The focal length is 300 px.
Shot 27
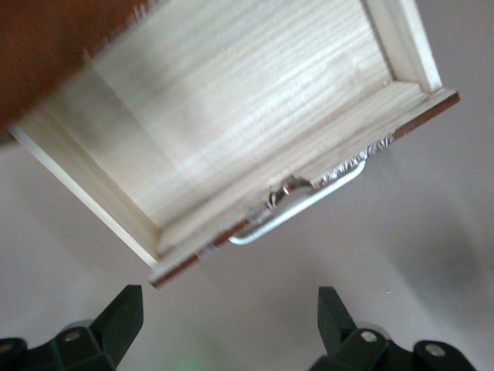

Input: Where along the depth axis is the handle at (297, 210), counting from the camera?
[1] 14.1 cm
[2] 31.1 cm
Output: [2] 31.1 cm
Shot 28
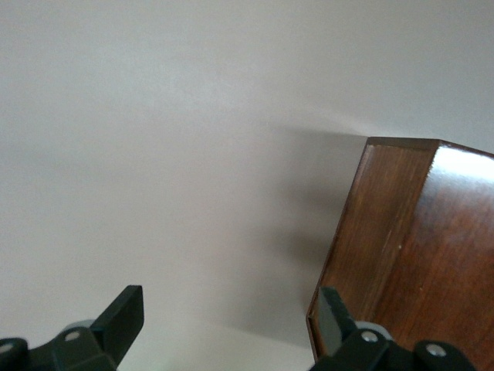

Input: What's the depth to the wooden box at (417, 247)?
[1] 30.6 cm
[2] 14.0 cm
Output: [1] 30.6 cm
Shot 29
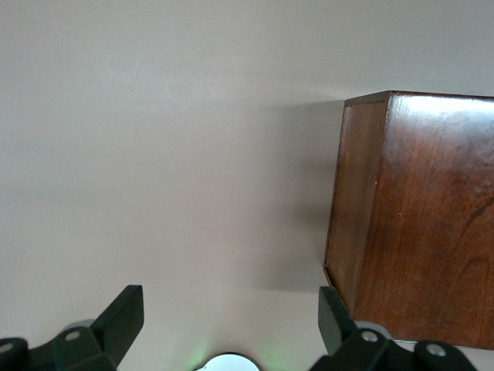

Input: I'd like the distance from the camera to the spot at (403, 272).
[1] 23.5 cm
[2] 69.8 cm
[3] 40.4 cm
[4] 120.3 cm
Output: [3] 40.4 cm
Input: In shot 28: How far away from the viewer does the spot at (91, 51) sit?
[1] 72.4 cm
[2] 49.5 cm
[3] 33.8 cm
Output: [2] 49.5 cm
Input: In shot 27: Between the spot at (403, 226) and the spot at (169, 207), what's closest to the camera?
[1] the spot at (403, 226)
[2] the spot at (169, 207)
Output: [2] the spot at (169, 207)
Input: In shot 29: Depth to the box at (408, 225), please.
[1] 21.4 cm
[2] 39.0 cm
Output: [2] 39.0 cm
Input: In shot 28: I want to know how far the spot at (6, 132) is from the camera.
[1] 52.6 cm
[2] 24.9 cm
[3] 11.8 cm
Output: [1] 52.6 cm
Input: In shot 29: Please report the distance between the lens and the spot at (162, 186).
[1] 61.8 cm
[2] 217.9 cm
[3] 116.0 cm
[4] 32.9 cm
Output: [1] 61.8 cm
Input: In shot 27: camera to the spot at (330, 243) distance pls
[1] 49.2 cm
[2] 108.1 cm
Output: [1] 49.2 cm
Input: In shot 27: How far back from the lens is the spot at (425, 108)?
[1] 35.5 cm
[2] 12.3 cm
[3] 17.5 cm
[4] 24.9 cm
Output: [4] 24.9 cm
